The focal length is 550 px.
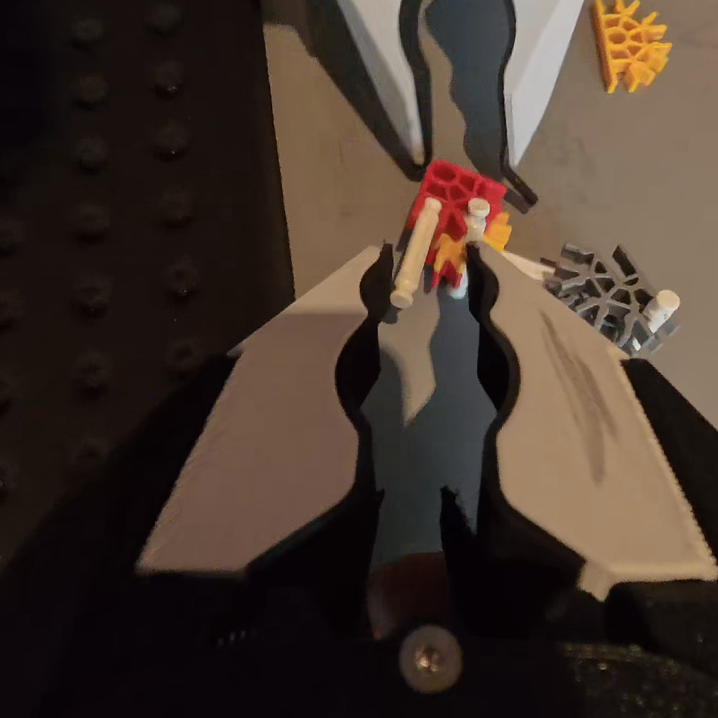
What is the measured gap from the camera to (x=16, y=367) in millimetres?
156

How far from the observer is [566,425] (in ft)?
0.26

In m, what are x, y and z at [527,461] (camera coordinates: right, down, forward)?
(0.024, 0.014, 0.075)

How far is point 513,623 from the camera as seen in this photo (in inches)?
5.66

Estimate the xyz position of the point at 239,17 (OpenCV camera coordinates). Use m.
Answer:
(-0.038, -0.114, 0.179)

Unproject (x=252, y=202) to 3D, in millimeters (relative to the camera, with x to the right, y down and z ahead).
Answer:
(-29, -47, 162)

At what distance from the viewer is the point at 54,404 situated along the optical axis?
0.501 ft

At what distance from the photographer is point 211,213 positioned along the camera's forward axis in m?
0.16

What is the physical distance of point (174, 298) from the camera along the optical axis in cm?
15.4

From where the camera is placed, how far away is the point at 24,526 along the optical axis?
14.7 cm

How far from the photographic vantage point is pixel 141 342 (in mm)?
153

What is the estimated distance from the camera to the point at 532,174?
0.17m
